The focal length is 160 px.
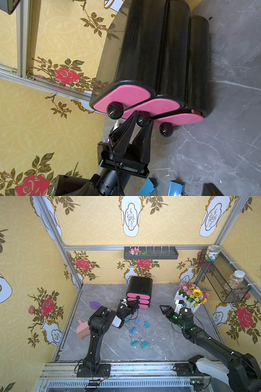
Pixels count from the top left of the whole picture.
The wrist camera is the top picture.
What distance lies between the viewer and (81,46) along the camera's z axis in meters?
0.644

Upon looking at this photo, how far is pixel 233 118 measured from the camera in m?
0.244

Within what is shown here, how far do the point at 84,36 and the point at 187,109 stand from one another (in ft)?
1.583

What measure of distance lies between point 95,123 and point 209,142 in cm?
72.3

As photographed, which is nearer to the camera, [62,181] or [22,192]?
[62,181]

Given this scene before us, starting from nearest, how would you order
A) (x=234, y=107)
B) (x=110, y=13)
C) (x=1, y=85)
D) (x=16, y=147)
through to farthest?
1. (x=234, y=107)
2. (x=110, y=13)
3. (x=16, y=147)
4. (x=1, y=85)

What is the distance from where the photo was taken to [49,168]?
73.8 cm

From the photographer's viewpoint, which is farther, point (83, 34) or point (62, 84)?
point (62, 84)

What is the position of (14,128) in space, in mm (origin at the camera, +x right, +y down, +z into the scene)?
(-488, 118, 732)

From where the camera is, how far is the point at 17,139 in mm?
722

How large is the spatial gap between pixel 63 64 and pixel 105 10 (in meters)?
0.331

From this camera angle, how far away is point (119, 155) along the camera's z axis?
0.933ft

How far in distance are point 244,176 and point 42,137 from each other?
79.0 centimetres

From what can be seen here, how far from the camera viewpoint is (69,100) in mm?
890

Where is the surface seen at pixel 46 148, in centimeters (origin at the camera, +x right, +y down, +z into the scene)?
(-37.3, 21.0, 76.0)

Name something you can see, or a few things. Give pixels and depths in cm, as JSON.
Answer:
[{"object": "drawer", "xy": [140, 42], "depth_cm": 23.7}]

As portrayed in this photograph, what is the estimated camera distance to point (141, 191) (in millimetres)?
370

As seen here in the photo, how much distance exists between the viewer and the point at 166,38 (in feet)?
0.887
